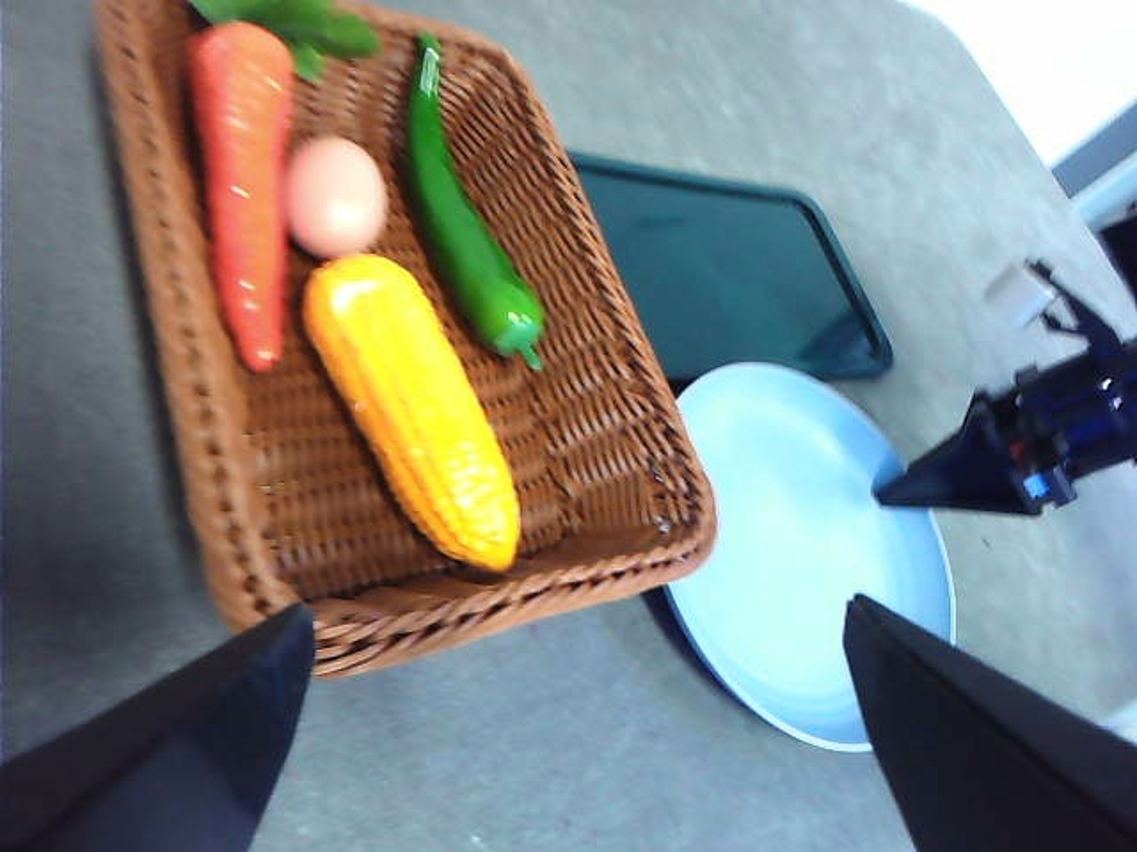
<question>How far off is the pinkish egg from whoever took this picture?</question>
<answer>338 mm</answer>
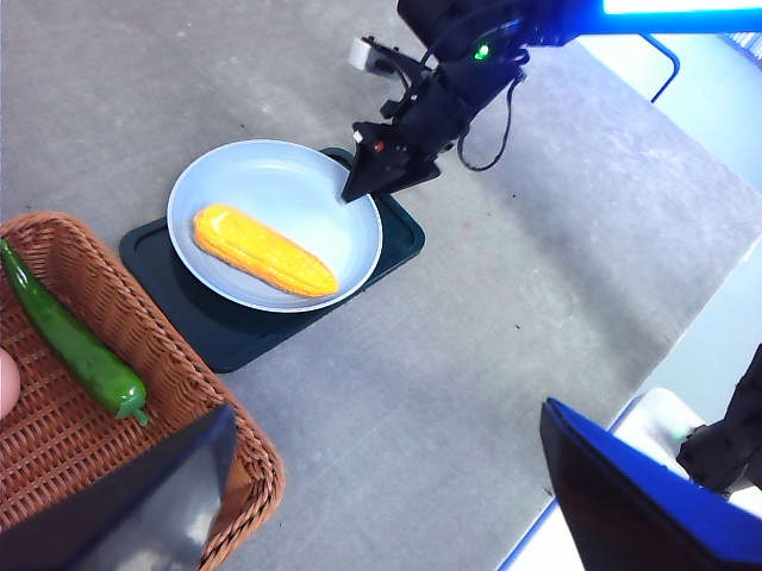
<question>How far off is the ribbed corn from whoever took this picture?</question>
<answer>494 mm</answer>
